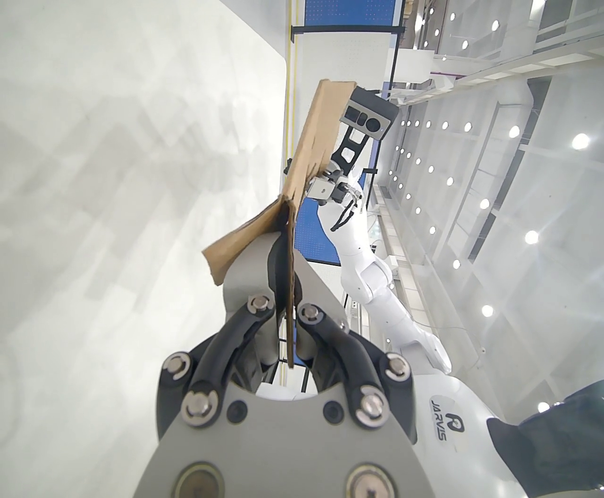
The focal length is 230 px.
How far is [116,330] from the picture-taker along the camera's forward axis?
0.208m

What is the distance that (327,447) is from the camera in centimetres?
5.1

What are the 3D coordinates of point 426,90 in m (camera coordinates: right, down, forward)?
(2.954, -3.465, 4.594)

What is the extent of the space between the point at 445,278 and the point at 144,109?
18.709 feet

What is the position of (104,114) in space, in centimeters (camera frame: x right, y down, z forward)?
(-14.1, -10.6, 16.3)

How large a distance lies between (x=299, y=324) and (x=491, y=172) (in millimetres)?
5283

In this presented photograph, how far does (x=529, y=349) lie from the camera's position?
110.39 inches

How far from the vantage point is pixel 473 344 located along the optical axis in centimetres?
371.4

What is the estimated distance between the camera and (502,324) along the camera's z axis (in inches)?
129.39

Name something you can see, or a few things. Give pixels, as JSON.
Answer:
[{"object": "board", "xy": [309, 155]}]

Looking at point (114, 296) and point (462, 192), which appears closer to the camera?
point (114, 296)

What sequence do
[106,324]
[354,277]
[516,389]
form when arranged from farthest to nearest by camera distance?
[516,389]
[354,277]
[106,324]

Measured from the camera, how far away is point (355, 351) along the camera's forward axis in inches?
2.90

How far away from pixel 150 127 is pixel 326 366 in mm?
252

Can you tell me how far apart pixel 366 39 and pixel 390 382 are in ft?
10.574

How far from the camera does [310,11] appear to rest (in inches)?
87.76

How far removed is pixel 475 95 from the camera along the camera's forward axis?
4.156 m

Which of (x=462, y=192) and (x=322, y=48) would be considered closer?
(x=322, y=48)
